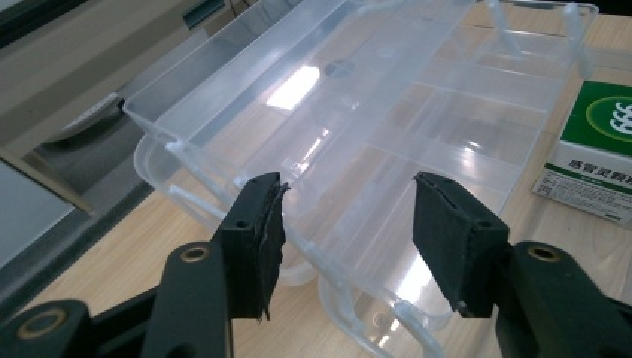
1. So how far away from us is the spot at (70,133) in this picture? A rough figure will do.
I'd estimate 60 in.
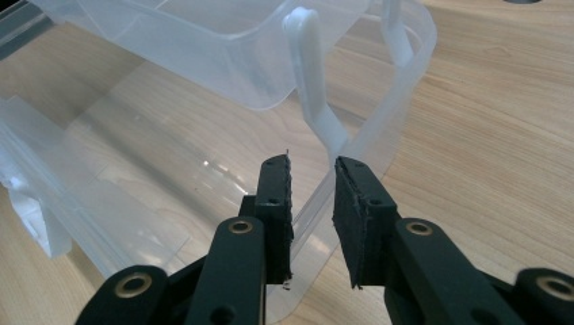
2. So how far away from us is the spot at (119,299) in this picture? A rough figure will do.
I'd estimate 2 in.
